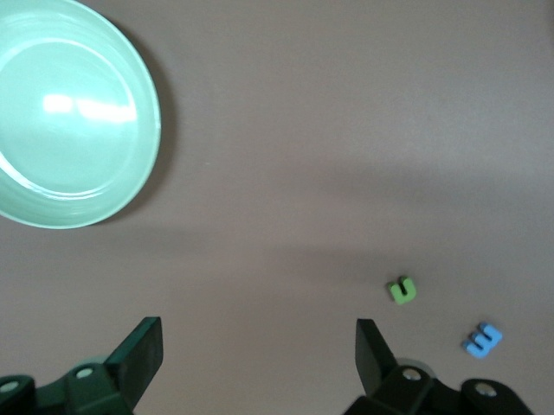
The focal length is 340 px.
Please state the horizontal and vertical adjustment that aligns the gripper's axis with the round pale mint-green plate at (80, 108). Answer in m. left by 0.175 m, up by 0.144 m
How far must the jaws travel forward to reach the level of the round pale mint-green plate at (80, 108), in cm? about 15.7 cm
